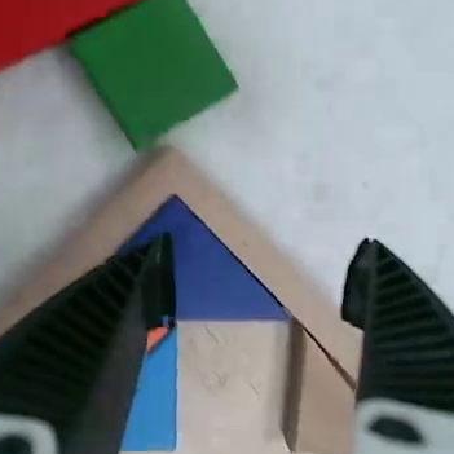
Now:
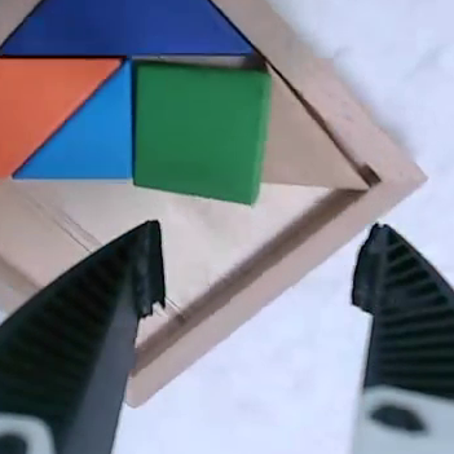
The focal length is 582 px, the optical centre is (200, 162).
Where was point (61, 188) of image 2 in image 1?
hidden
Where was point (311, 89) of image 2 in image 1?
[341, 355]
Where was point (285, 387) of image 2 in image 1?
out of view
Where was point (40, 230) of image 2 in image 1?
out of view
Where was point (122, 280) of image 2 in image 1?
on the gripper
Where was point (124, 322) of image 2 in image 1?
on the gripper
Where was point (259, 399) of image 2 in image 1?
out of view
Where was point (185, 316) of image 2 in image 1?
out of view
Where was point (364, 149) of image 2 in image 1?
hidden
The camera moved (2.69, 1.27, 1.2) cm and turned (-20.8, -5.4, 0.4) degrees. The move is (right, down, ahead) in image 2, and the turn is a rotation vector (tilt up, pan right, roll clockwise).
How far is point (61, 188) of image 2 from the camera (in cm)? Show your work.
In image 1: hidden, so can't triangulate
Depth by eye ≈ 17.9 cm
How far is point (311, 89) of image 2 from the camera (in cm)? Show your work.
In image 1: (341, 355)
Lens distortion: small
Corrected for the turn = (341, 355) rotated by (20.8, 5.4, -0.4) degrees = (393, 138)
Shift in x = 393 - 311 = 82 px
Pixels from centre = 393 - 200 = 193 px
Depth = (focal length · move right - pixels from centre · move ahead) / shift = (582 · 2.69 - 193 · 1.2) / 82 = (1565.58 - 231.6) / 82 = 1333.98 / 82 = 16.3 cm
